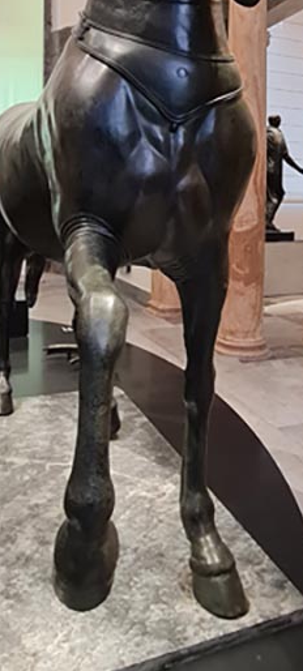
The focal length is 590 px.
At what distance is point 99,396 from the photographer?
1075 mm

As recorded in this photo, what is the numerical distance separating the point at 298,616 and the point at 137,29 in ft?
4.40

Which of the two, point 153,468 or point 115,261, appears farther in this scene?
point 153,468

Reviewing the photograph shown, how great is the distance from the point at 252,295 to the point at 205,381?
3322 mm

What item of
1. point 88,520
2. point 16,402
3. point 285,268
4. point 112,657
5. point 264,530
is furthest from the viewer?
point 285,268

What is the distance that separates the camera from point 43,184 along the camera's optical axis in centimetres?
160

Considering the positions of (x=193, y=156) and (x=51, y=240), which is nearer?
(x=193, y=156)

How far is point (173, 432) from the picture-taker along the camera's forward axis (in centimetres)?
247

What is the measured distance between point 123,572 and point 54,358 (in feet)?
6.65

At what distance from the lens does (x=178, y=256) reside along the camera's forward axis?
1.36m

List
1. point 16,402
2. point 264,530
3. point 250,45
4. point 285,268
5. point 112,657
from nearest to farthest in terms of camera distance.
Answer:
point 112,657 → point 264,530 → point 16,402 → point 250,45 → point 285,268

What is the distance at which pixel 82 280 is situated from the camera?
3.53 ft

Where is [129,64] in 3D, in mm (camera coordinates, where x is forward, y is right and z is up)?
(1107, -44, 544)

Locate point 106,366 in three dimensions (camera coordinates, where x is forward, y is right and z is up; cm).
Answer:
(106, -8, -5)

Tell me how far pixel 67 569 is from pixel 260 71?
13.6 ft

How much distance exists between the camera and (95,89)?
1110 millimetres

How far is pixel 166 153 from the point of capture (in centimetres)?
115

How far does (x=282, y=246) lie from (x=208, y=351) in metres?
6.42

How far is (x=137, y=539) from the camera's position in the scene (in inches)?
67.6

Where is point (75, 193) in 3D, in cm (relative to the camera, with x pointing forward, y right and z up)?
(116, -15, 29)

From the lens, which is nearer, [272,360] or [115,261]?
[115,261]

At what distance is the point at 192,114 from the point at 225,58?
19 cm

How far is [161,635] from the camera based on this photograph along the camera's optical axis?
1.40 meters
